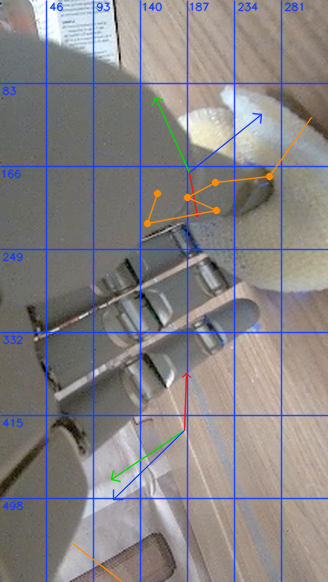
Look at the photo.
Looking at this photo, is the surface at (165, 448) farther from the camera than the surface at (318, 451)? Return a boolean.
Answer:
True
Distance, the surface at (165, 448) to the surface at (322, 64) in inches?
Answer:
19.5 inches
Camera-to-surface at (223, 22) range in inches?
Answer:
5.3 inches
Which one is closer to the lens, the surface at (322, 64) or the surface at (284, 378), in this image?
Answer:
The surface at (322, 64)
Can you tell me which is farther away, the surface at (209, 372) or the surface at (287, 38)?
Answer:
The surface at (209, 372)
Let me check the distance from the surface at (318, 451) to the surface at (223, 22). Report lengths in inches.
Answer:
7.7 inches
